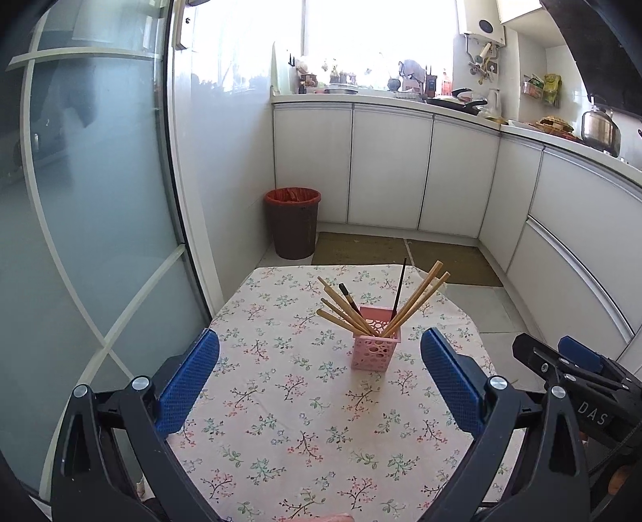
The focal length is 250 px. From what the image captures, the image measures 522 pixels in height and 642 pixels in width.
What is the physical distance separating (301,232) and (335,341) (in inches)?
28.97

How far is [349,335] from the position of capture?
0.502 m

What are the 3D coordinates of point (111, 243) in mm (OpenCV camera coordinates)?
(-291, -24, 255)

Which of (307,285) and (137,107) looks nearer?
(137,107)

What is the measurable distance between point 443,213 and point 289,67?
1280mm

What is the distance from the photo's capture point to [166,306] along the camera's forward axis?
1.299 ft

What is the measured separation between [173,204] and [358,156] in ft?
3.264

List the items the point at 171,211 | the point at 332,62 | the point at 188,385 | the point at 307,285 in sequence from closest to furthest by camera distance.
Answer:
the point at 188,385, the point at 171,211, the point at 307,285, the point at 332,62

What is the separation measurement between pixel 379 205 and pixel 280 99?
0.770m

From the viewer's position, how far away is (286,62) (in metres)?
1.103

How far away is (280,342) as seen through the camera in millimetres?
484

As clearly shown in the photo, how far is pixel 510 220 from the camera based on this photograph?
94.2 centimetres

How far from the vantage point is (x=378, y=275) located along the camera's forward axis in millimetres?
659

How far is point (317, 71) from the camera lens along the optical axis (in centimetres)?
138.8

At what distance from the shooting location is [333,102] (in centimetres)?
103.1

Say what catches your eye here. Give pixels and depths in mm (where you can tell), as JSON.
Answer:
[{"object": "red liner", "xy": [293, 196]}, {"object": "floral cloth", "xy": [281, 423], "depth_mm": 337}, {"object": "glass door", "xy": [79, 201]}, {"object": "pink perforated holder", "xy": [376, 345], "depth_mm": 384}]

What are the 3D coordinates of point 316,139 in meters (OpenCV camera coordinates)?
(-0.023, -0.609, 1.149)

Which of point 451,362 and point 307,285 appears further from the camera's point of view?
point 307,285
